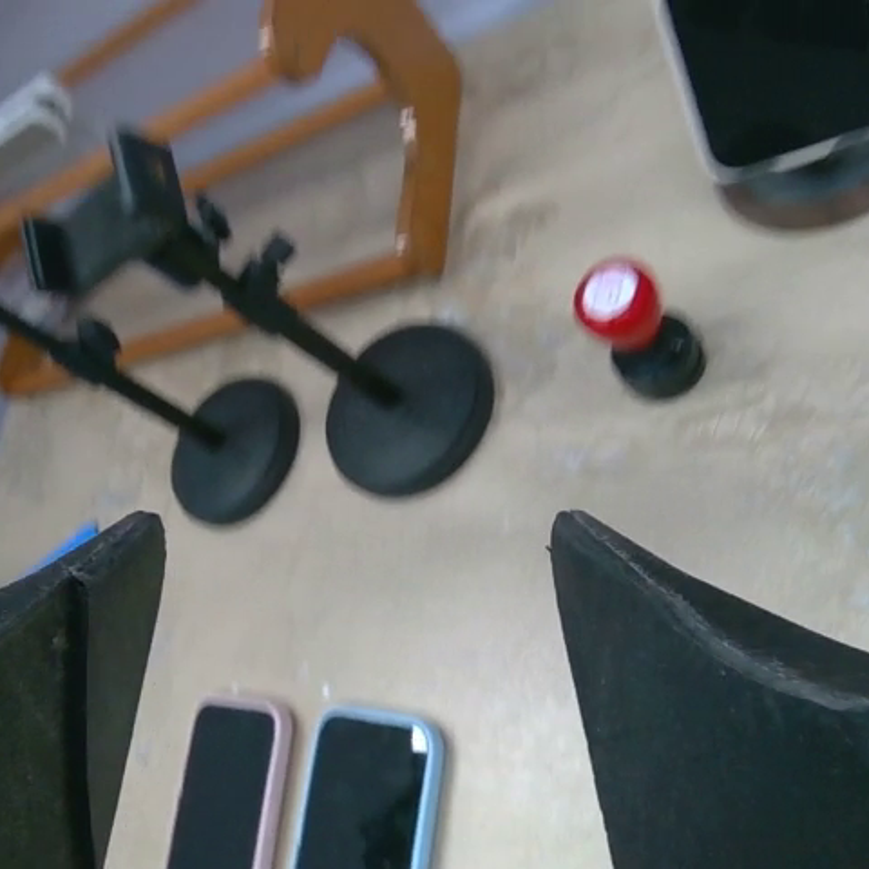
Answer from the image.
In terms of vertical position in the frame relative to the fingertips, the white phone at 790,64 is further up.
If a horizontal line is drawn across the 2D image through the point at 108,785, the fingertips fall above it.
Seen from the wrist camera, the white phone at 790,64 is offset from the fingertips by 6.7 inches to the right.
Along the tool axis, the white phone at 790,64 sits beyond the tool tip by 9.0 inches.
